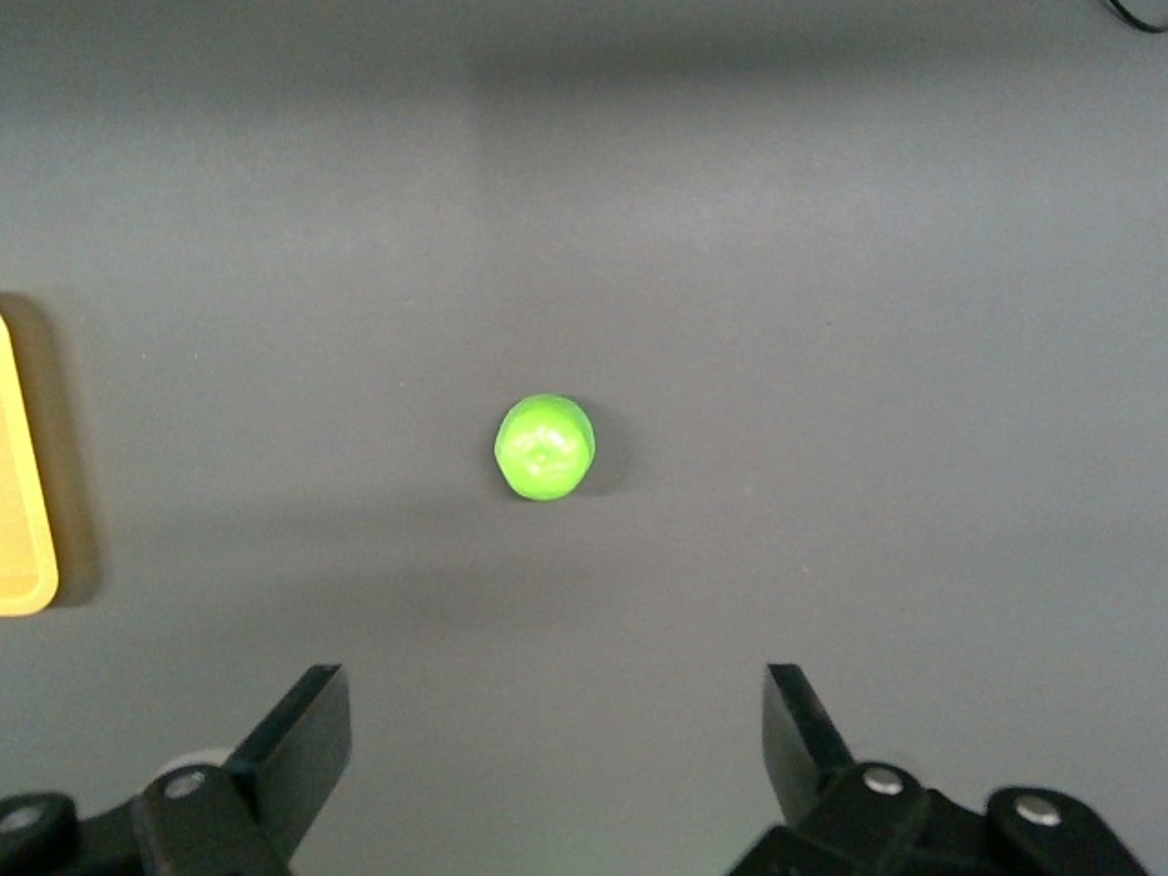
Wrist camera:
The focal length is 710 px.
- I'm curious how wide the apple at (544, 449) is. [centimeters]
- Around 7.5 centimeters.
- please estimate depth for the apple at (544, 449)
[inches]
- Around 19.9 inches.
